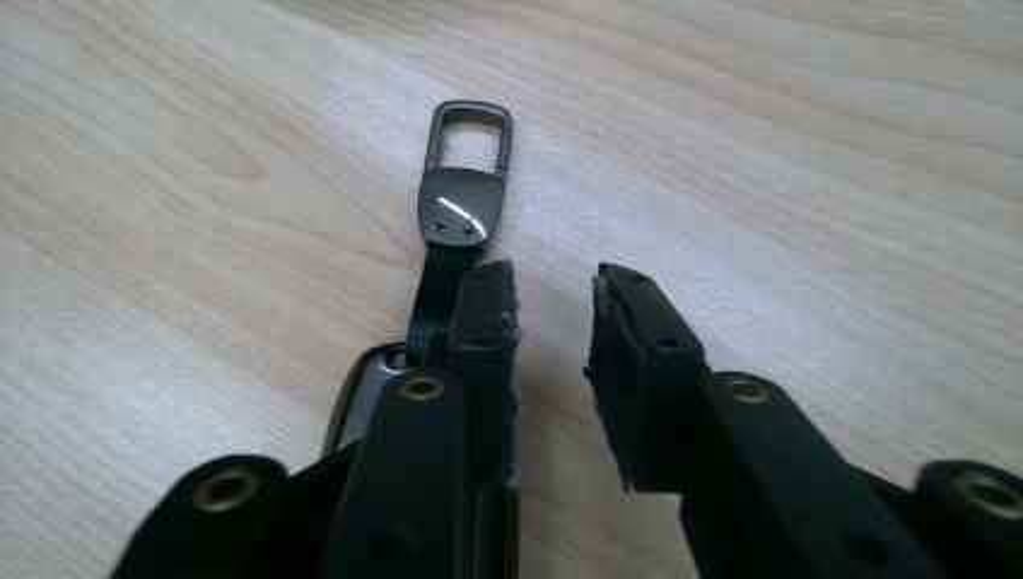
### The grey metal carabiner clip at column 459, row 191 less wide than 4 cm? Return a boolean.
true

